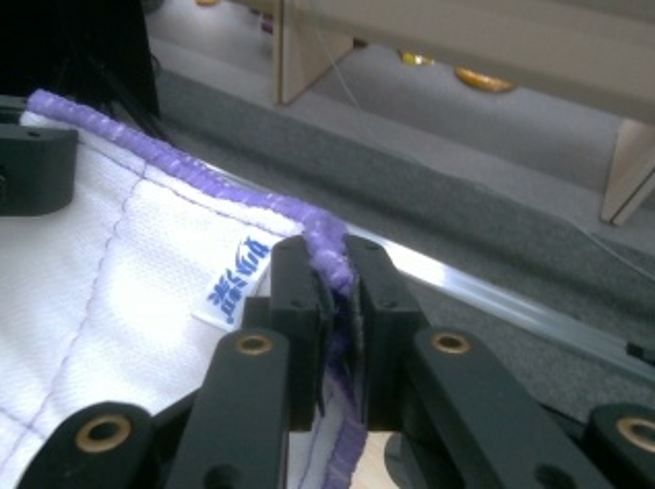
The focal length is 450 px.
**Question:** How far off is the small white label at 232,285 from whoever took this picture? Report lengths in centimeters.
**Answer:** 9.9 centimeters

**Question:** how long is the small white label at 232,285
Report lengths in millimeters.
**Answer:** 23 millimeters

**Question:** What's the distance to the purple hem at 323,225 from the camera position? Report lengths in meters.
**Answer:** 0.100 meters

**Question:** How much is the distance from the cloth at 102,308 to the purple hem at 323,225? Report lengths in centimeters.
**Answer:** 5.6 centimeters

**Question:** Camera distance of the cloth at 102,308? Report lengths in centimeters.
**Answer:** 10.7 centimeters

